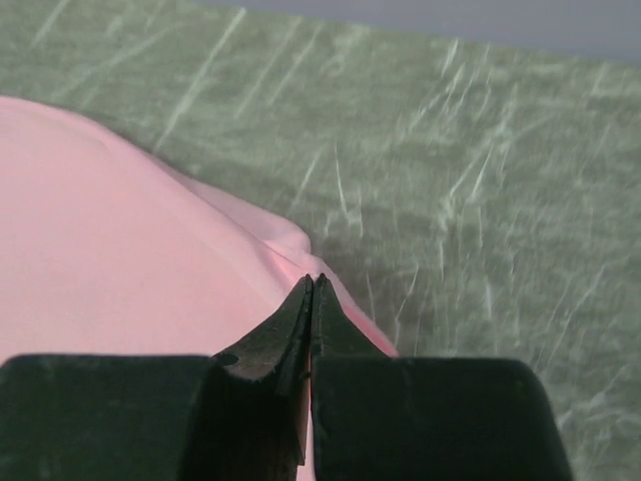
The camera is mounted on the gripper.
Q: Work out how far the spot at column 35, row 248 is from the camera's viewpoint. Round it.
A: 29 cm
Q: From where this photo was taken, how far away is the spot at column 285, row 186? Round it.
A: 27 cm
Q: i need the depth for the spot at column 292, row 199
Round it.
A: 27 cm
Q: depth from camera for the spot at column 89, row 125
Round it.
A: 30 cm
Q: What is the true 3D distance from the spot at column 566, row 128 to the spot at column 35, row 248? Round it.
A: 38 cm
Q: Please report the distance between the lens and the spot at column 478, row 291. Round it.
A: 25 cm
